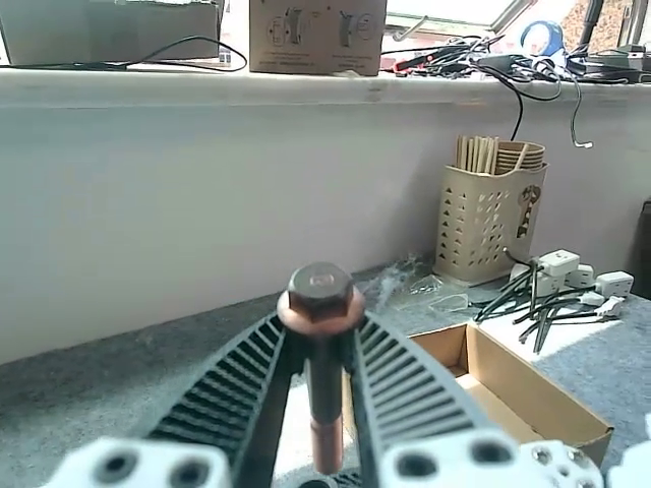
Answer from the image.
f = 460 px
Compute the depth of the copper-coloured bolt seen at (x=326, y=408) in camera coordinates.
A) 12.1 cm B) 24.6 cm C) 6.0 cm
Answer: A)
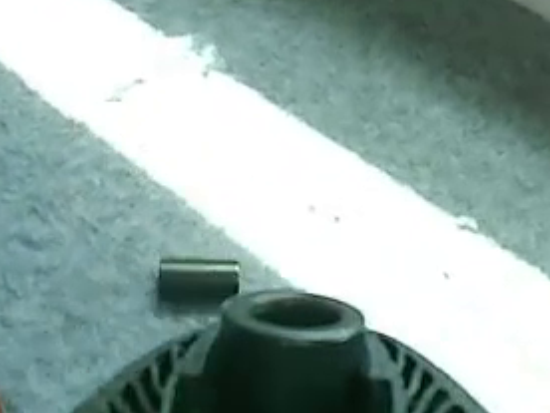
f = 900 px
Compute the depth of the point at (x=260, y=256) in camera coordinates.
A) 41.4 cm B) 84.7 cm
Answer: A)
